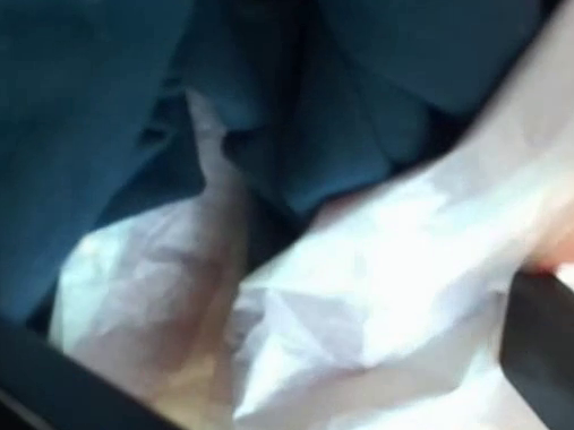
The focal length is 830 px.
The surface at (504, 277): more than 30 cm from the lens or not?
no
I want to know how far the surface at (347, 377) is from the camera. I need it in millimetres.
161
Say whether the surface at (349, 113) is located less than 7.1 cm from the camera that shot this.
no
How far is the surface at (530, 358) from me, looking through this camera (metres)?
0.164
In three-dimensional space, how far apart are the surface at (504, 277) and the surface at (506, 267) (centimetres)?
0.3
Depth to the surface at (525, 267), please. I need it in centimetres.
16.2
